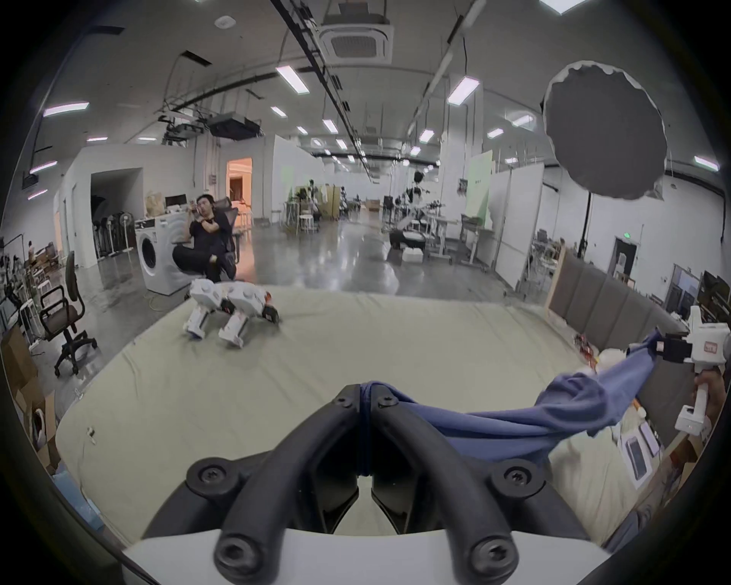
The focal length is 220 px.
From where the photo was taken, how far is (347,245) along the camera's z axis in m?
4.184

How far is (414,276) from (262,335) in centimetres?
243.1

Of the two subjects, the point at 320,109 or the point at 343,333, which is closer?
the point at 343,333

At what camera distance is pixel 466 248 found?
15.420 feet

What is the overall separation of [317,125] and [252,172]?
2.592 m

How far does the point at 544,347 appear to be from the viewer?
67.3 centimetres

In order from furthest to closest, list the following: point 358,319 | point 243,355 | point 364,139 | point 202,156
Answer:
point 364,139 > point 202,156 > point 358,319 > point 243,355

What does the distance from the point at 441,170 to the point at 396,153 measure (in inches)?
80.19

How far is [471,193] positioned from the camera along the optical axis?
3718 millimetres

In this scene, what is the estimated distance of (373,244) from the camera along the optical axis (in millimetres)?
4389

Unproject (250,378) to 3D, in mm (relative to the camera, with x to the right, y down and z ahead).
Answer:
(-306, 226, 491)

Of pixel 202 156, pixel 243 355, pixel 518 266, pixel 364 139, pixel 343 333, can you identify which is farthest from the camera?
pixel 364 139

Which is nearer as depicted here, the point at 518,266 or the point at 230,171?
the point at 518,266

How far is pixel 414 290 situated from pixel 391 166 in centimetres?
542.8

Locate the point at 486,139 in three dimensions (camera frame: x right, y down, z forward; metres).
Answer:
(3.603, -4.589, 4.741)

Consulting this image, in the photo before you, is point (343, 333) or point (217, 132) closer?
point (343, 333)

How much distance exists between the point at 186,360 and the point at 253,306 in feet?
0.948

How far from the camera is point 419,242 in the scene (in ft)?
12.549

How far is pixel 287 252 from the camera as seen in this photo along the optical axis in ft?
11.701

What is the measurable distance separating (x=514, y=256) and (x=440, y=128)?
16.618ft

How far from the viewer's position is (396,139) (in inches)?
236.36

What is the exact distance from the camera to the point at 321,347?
0.649 metres

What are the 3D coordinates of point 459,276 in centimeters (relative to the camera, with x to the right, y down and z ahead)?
(138.9, -24.9, 302.4)
